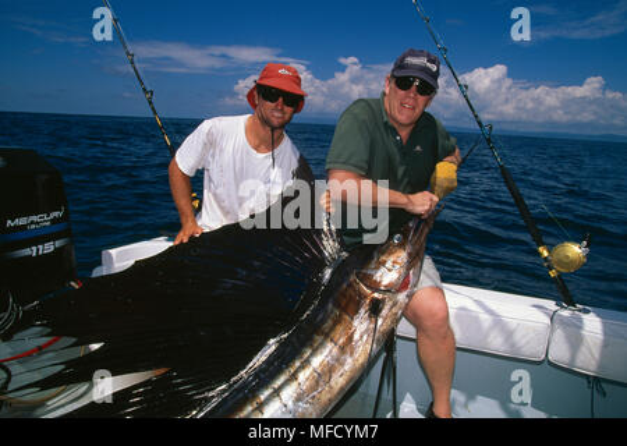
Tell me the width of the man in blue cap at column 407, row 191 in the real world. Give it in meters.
0.43 meters
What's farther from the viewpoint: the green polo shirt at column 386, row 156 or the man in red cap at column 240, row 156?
the man in red cap
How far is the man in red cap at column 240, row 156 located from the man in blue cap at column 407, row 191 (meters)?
0.70 meters
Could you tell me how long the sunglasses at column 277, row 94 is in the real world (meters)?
0.19 meters
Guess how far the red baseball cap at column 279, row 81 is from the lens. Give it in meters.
1.72 meters
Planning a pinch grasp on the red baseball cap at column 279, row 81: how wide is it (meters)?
0.21 meters
